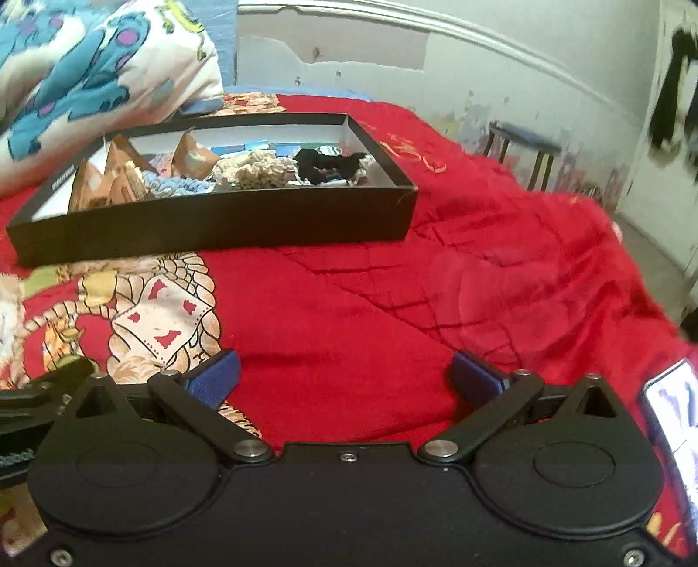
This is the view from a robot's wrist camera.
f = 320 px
1. Find the depth of the shallow black box at x=218, y=225.
I'd say 19.4 centimetres.
2. Compute the depth of the black scrunchie at x=327, y=164 in camera coordinates.
It's about 26.6 centimetres away.
3. How far away from the viewer does the stool at x=525, y=136 sit?
It's roughly 96.1 centimetres from the lens.
